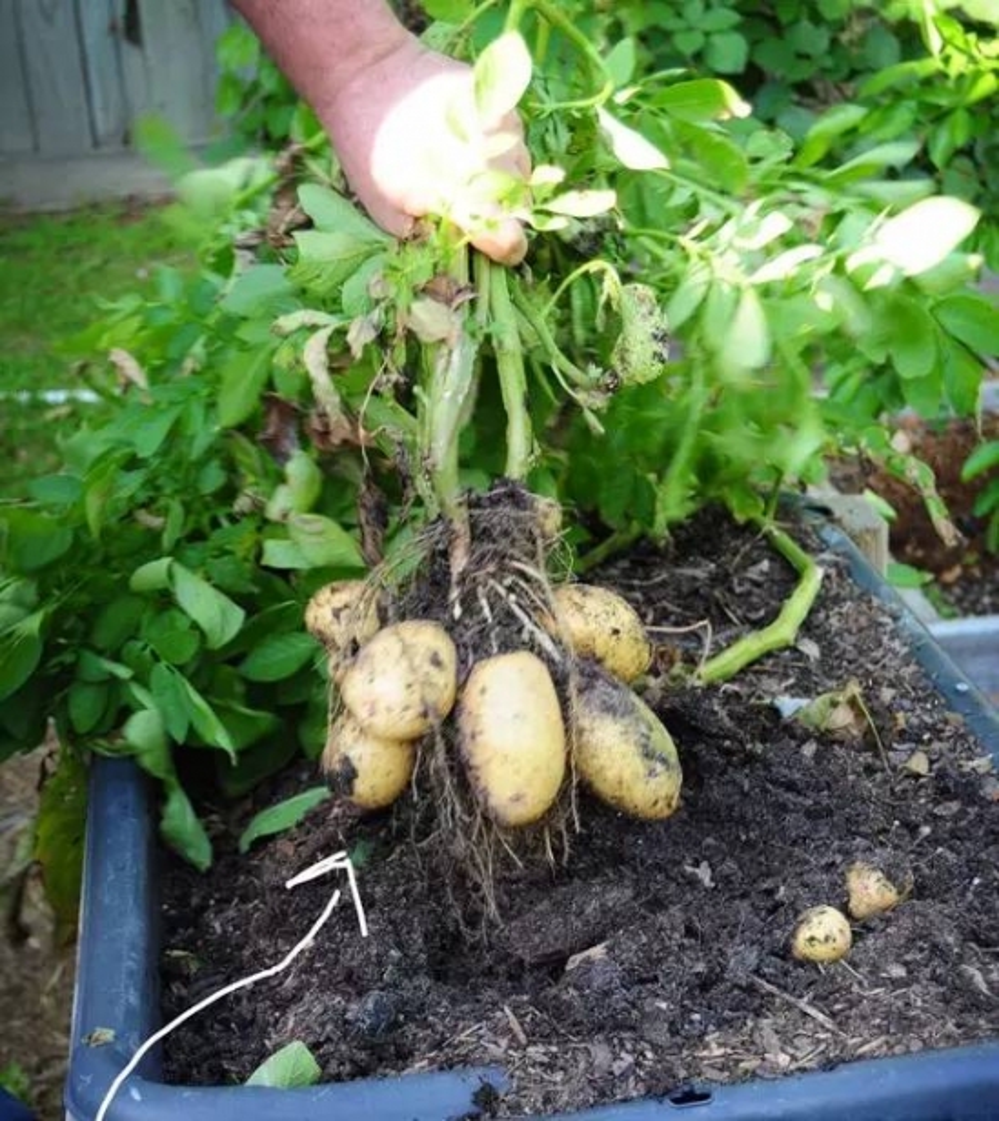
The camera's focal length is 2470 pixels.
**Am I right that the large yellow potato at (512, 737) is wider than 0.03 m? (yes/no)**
yes

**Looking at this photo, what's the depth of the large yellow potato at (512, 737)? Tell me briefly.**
Looks like 1.22 m.

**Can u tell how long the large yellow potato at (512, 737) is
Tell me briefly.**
0.09 m, roughly.

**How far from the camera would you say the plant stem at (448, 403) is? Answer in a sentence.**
I'd say 1.30 m.

